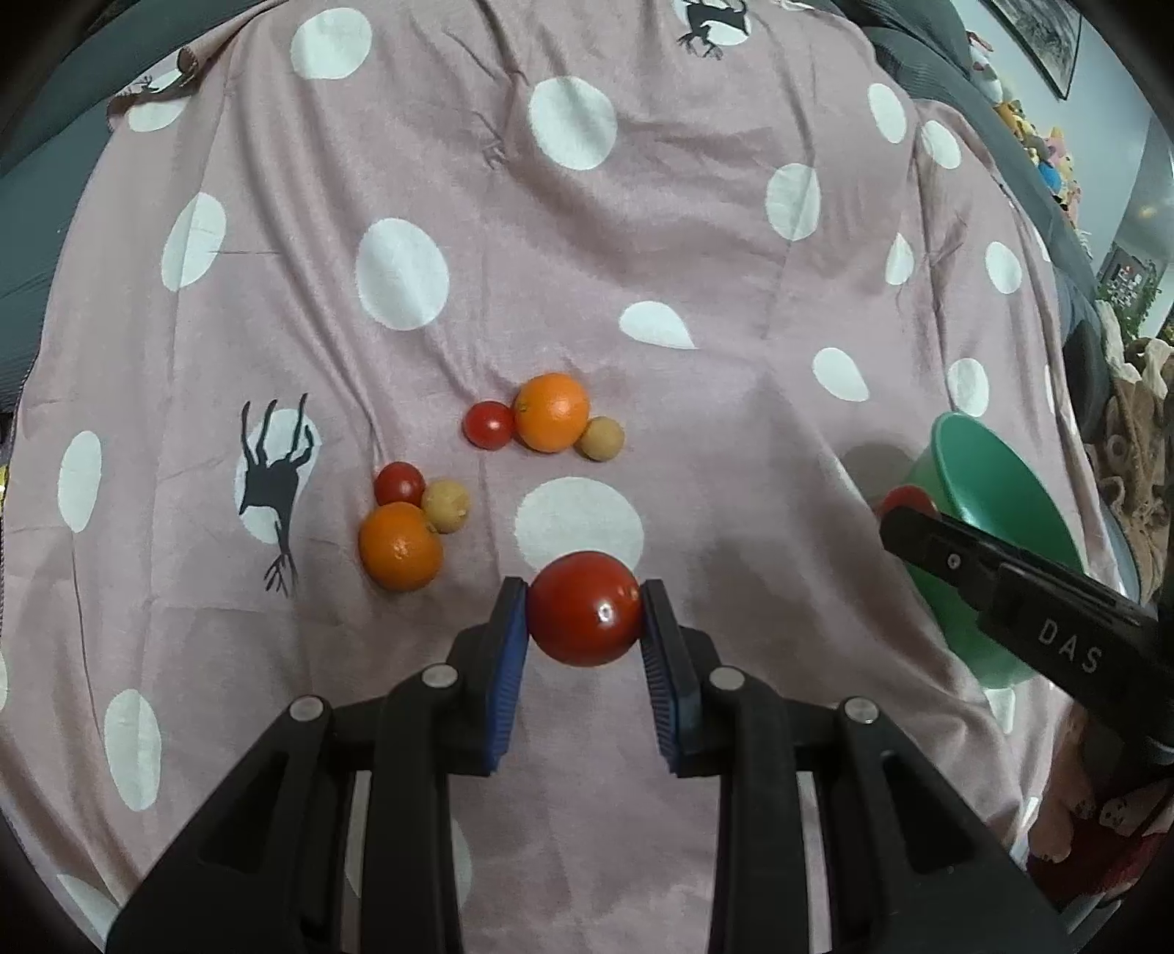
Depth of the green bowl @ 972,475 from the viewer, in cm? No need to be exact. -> 27 cm
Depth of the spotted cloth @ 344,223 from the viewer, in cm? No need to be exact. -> 21 cm
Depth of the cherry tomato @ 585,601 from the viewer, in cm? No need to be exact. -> 11 cm
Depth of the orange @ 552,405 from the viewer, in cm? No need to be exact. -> 25 cm
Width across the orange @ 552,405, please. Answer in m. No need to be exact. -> 0.04 m
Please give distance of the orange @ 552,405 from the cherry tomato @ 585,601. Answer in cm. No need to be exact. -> 16 cm
